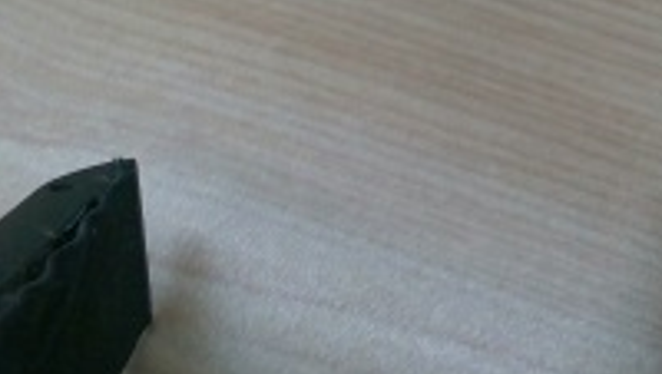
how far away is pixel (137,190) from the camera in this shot Roughly 8.7 centimeters
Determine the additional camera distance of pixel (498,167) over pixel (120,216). Roughly 2.6 centimeters
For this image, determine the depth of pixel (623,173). Roughly 10.6 centimeters
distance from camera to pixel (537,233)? Roughly 10.4 centimeters
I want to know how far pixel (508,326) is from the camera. Roughly 10.1 centimeters
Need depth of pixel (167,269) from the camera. Roughly 10.8 centimeters
